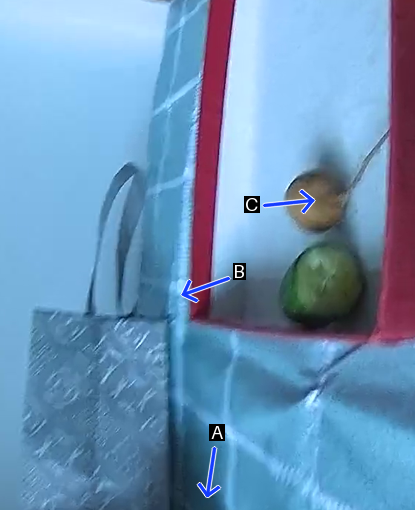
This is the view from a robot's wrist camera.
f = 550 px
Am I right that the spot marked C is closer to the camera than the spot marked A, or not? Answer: yes
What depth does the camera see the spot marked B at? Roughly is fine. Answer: 0.45 meters.
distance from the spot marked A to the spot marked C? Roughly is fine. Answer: I'd say 0.25 meters.
